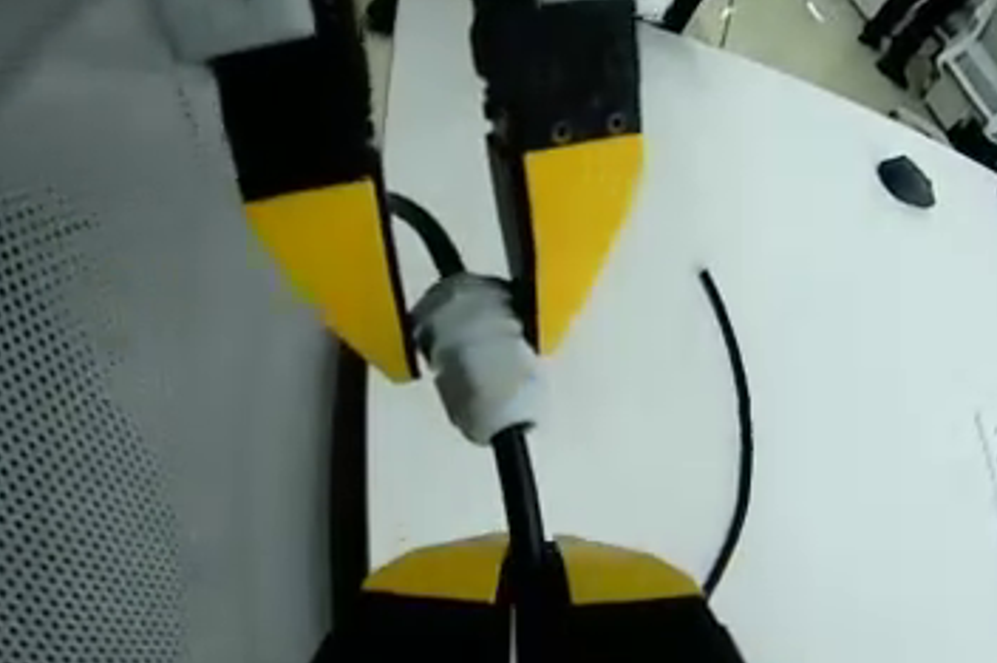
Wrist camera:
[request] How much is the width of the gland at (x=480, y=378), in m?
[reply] 0.018 metres
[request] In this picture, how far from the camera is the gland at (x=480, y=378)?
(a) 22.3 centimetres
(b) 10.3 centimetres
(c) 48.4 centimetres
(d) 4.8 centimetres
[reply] b
